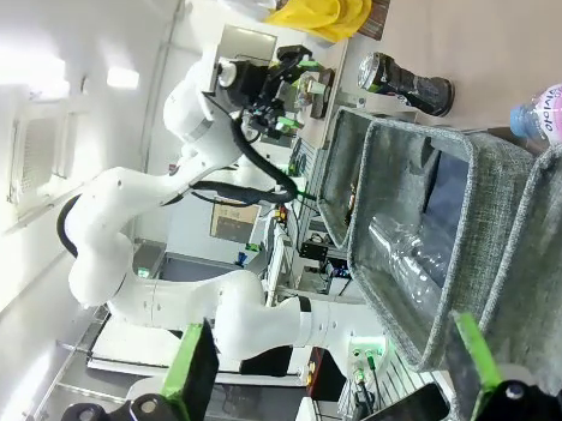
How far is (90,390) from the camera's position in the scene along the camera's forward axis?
11.193 feet

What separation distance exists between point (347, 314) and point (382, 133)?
1.711ft

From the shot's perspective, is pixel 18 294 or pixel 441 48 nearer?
pixel 441 48

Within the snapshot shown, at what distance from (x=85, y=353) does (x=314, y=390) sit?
262.4 centimetres

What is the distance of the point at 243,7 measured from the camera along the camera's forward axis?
2.30 m

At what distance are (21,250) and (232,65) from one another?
115.63 inches

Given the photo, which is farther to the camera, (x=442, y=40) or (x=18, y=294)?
(x=18, y=294)

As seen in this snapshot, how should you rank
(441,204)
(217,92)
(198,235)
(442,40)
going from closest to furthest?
(441,204)
(442,40)
(217,92)
(198,235)

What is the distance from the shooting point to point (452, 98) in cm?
56.7

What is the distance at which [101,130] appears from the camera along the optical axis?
4085 mm

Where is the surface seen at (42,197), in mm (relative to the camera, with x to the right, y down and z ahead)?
(-1928, -109, 3158)

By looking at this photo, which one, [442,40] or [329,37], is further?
[329,37]

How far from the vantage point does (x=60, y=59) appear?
9.657 feet

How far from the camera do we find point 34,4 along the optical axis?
7.723 feet

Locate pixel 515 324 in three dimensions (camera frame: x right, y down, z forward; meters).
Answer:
(0.179, 0.088, 0.293)

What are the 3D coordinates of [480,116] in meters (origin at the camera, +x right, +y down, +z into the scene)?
(0.245, -0.117, 0.489)

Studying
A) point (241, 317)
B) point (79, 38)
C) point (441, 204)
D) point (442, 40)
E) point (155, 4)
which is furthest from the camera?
point (155, 4)

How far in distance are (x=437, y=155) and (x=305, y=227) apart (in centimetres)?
190.1

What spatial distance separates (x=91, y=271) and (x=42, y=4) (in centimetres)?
260.2

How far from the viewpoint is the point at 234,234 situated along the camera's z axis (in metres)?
3.48

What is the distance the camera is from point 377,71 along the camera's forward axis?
21.50 inches

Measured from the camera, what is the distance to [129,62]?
4.38 m

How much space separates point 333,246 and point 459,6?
6.856 feet
